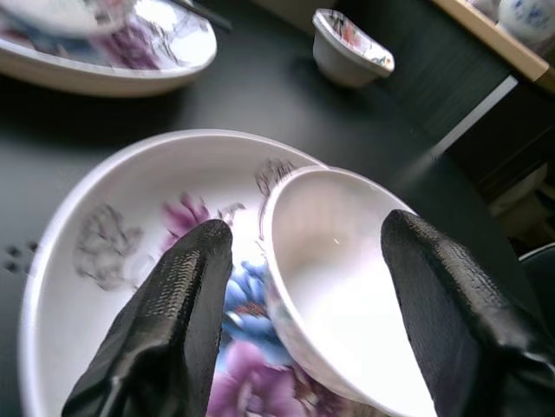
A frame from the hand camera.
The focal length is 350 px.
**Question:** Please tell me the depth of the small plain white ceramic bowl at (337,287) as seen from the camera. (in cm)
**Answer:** 20.8 centimeters

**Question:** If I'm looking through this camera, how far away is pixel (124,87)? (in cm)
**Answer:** 19.9 centimeters

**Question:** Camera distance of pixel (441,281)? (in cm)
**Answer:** 6.7 centimeters

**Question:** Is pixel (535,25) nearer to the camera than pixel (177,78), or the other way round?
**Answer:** pixel (177,78)

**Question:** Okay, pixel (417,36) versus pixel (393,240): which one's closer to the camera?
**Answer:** pixel (393,240)

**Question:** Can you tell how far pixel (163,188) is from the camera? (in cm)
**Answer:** 17.8 centimeters

